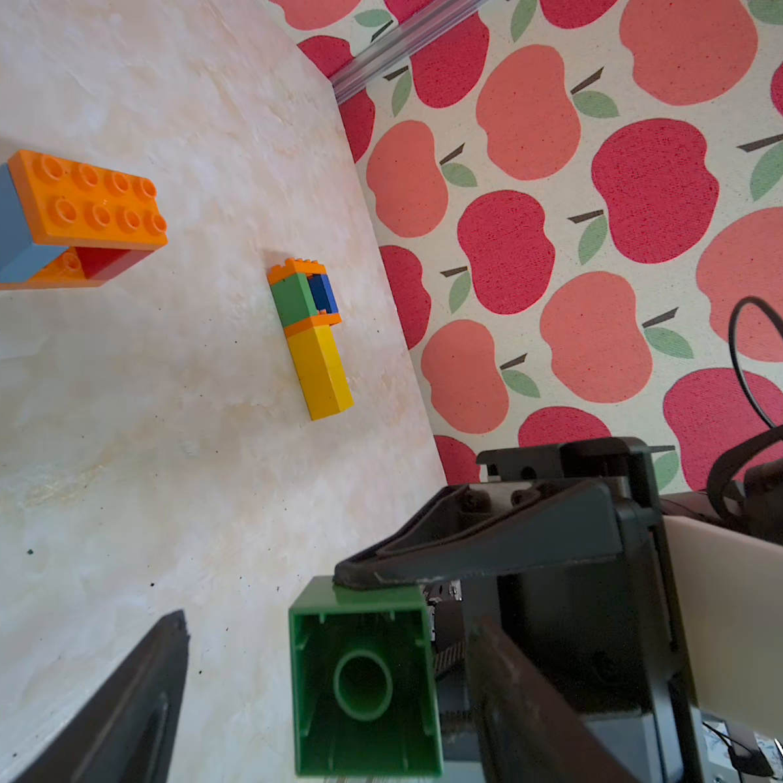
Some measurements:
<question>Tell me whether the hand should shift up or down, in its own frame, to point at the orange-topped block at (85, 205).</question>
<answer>It's up in the gripper's frame.</answer>
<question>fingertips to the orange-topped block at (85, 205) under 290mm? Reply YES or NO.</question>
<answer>YES</answer>
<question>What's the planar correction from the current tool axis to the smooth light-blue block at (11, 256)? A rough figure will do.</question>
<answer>It's 130mm to the left and 50mm up.</answer>
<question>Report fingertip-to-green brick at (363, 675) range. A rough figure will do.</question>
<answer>approx 15mm</answer>
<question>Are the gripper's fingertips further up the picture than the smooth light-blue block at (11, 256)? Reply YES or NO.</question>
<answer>NO.</answer>
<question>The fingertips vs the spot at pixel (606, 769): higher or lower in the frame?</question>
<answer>In the frame, the fingertips appear higher than the spot at pixel (606, 769).</answer>
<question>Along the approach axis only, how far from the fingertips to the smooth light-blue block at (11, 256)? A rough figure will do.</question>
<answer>121mm.</answer>
